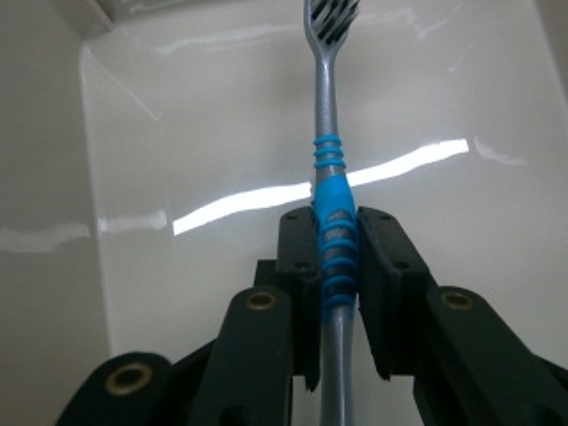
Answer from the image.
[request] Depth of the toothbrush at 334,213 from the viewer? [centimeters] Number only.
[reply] 8.6
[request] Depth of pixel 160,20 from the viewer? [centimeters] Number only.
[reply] 14.8
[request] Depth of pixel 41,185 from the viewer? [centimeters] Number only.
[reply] 11.5
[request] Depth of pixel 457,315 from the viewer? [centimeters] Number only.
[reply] 6.3
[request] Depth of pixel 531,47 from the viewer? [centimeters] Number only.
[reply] 14.0
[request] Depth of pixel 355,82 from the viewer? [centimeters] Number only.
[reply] 14.0
